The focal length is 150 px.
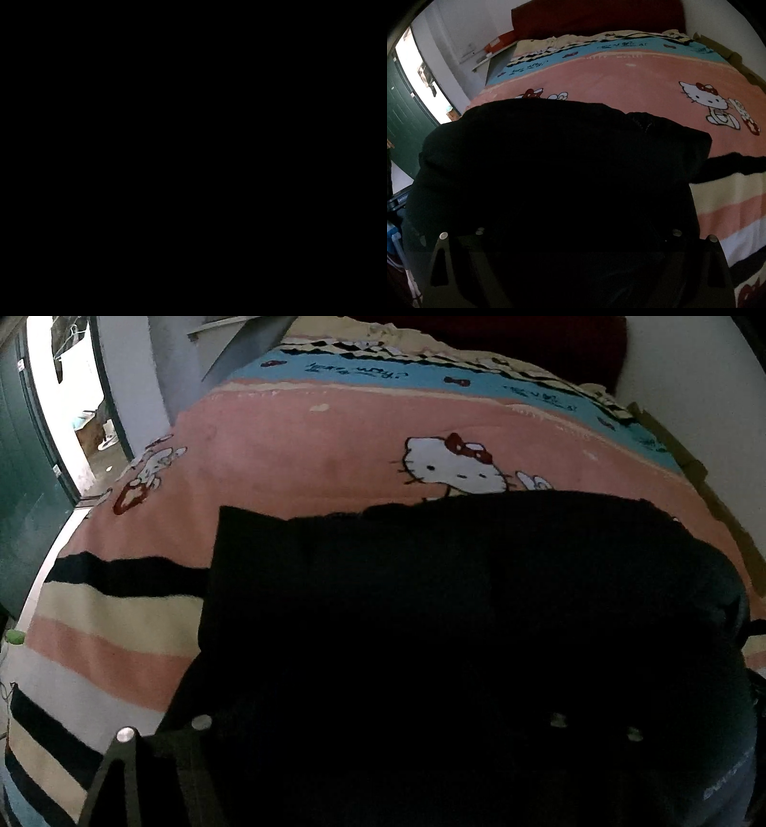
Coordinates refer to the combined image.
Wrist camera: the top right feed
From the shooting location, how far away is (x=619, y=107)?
0.914 feet

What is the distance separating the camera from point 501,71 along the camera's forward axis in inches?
32.04

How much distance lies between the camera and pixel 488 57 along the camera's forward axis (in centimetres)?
75.1

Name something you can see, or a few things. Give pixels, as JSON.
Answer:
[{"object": "green door", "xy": [403, 113]}]

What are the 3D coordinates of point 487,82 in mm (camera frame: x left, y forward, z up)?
(826, 966, 706)

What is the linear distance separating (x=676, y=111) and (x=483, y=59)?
1482mm

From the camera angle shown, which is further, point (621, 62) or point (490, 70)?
point (490, 70)

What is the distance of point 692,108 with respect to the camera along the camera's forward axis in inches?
9.30

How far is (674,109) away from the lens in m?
0.245

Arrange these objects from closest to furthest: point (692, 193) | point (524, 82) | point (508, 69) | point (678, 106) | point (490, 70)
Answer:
point (692, 193)
point (678, 106)
point (524, 82)
point (508, 69)
point (490, 70)

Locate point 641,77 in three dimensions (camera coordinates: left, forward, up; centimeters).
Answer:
(-17.3, 33.6, 23.7)

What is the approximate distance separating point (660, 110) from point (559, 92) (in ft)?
0.869

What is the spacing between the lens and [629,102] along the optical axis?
28.0cm

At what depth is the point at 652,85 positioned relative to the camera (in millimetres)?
306

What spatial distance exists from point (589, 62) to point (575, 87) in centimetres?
21.9

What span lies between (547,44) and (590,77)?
855 millimetres

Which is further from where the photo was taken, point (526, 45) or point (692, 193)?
point (526, 45)

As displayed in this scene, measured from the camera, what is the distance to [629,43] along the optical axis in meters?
0.561
